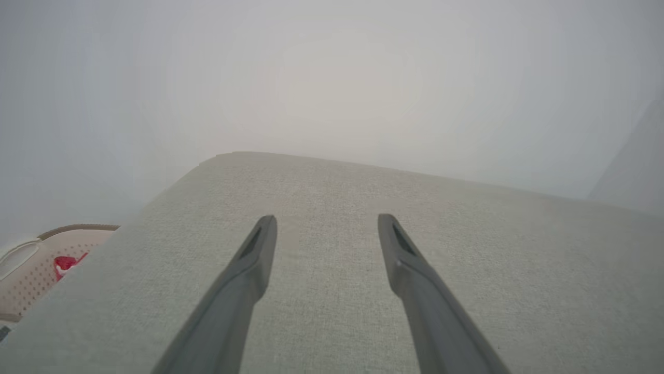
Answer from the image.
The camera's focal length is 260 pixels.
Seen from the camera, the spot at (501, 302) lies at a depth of 24 cm.
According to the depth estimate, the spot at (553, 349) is 21 cm from the camera.
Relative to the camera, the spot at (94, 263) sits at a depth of 25 cm.
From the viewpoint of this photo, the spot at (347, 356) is 20 cm away.
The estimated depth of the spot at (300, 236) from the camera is 29 cm.
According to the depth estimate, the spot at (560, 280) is 25 cm from the camera.
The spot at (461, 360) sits 5 cm from the camera.
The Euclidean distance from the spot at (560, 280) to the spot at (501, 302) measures 8 cm.
